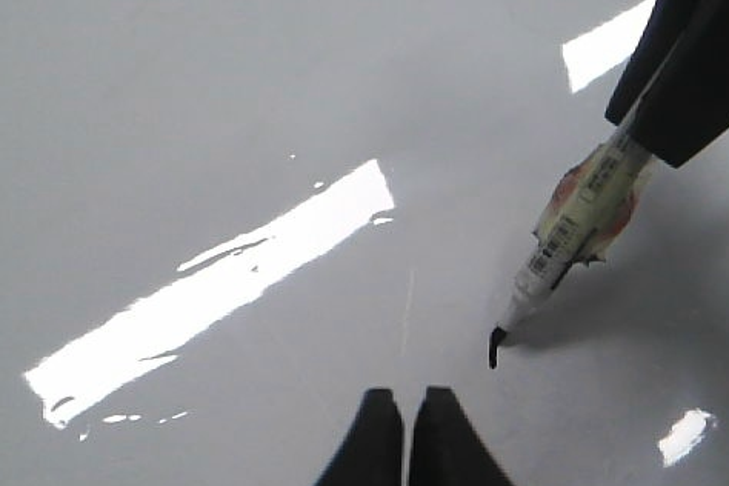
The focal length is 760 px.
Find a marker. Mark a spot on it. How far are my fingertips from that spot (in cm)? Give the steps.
Where the fingertips would meet: pixel (404, 443), depth ~ 11.6 cm
Marker: pixel (592, 203), depth ~ 24.4 cm
Forward = object depth - fingertip depth = 24.4 - 11.6 = 12.8 cm
Right of the fingertips ~ 6.0 cm
Down from the fingertips ~ -4.1 cm
Distance = sqrt(forward**2 + right**2 + down**2) = sqrt(12.8**2 + 6.0**2 + (-4.1)**2) = 14.7 cm
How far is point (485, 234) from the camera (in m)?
0.302
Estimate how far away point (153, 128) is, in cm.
29.2
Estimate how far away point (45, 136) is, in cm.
28.0
